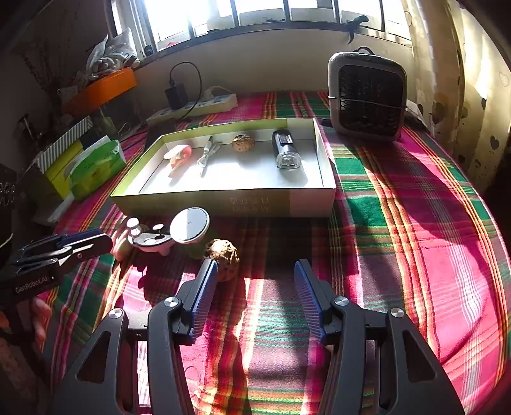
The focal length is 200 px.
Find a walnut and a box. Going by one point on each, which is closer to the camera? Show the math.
Walnut: pixel (222, 251), depth ~ 13.5 cm
Box: pixel (249, 173), depth ~ 22.9 cm
Compare the depths: 13.5 < 22.9
Answer: walnut
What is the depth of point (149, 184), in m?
0.253
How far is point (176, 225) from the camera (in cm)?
15.1
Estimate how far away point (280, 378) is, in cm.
9.2
